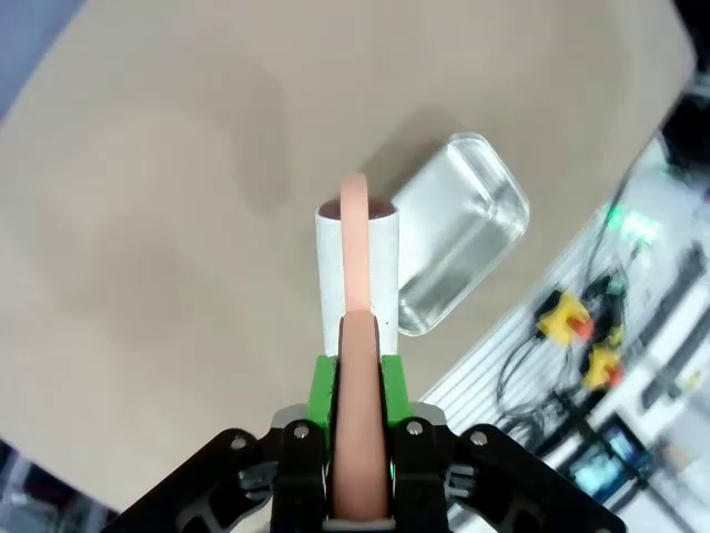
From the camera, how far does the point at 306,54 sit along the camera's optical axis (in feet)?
1.09

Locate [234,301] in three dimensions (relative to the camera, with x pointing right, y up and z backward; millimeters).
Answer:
(-122, -30, -402)

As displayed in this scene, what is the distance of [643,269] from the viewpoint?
753 mm

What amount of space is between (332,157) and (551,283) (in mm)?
518

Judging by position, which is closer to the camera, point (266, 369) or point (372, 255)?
point (372, 255)

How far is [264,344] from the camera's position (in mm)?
428

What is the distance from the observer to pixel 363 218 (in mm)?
167

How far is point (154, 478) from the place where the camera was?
0.46 m

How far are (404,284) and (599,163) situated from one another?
0.31m

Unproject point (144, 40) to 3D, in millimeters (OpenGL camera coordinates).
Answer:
(-190, 211, -290)

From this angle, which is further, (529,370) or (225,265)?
(529,370)

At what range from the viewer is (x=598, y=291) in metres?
0.71

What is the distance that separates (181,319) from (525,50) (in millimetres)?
477

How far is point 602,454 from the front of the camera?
0.82 m

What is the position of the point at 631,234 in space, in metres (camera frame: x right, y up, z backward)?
(0.555, 0.075, -0.669)

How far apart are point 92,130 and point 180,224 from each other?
12.9cm

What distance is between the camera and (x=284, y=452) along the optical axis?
0.10 meters

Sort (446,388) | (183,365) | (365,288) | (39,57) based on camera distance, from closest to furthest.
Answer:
1. (365,288)
2. (39,57)
3. (183,365)
4. (446,388)

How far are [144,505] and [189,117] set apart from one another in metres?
0.34

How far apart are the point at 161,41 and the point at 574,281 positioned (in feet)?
2.50

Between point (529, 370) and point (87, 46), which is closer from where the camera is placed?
point (87, 46)

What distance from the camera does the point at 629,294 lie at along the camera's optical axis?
0.77m

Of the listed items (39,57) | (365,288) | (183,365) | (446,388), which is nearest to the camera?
(365,288)
